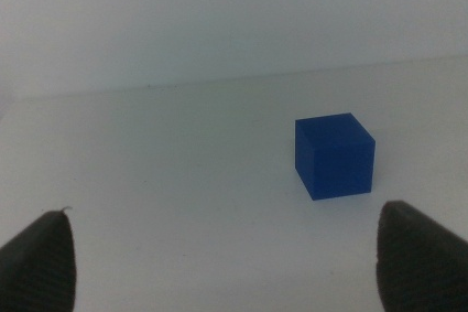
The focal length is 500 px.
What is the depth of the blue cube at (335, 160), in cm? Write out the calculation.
Physical size ~ 6.6 cm
Opposite edges: (330, 116), (340, 195)
Apparent size = sqrt((340 - 330)**2 + (195 - 116)**2) = 80 px
Distance = focal length * physical size / apparent size = 500 * 6.6 / 80 = 41.2 cm
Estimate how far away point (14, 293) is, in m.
0.087
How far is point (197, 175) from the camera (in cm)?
45.5
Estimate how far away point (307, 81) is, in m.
0.615
